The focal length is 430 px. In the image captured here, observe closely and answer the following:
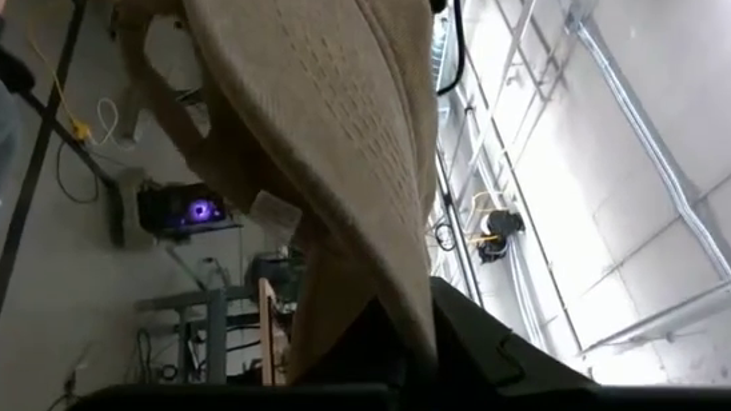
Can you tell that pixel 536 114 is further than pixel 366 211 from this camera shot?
Yes

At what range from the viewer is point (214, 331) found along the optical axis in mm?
2948

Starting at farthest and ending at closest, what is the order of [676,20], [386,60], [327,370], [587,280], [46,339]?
[587,280] → [676,20] → [46,339] → [386,60] → [327,370]

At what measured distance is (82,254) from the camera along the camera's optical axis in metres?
2.336

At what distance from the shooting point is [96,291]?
241.9 cm

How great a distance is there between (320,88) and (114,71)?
3.382 meters

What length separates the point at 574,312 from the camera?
353.2 centimetres

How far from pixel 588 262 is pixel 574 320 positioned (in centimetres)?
54.7

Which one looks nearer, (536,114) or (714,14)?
(714,14)

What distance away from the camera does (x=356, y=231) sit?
7.6cm

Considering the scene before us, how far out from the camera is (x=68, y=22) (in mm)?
2461

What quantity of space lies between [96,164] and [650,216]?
135.32 inches

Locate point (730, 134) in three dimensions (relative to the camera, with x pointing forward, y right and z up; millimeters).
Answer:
(2177, 1852, 362)

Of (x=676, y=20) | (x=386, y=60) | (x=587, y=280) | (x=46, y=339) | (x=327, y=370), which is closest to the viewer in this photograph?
(x=327, y=370)

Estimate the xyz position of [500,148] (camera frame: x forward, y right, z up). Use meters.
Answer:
(4.427, 1.385, 0.576)

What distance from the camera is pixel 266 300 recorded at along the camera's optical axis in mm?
2768

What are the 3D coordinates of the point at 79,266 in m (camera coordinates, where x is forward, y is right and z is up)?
(2.306, -1.545, -0.328)

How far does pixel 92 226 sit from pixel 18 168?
0.583 meters

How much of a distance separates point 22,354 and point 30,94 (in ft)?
3.988

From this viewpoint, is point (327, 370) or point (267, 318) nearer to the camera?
point (327, 370)

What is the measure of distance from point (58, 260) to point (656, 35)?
353.4 cm

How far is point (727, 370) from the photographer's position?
7.320 feet

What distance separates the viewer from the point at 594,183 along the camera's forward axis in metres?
3.213
